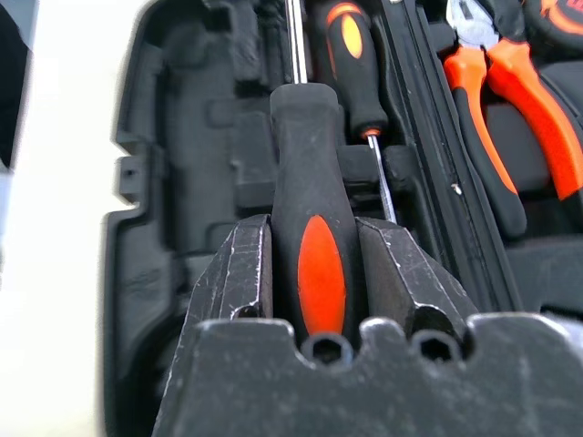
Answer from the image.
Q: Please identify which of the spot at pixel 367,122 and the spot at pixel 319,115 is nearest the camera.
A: The spot at pixel 319,115 is nearer the lens.
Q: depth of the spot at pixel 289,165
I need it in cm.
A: That's 9.8 centimetres.
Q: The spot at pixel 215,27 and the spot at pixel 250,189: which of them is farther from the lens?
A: The spot at pixel 215,27.
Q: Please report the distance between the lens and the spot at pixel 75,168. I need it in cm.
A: Somewhere near 18.8 centimetres.
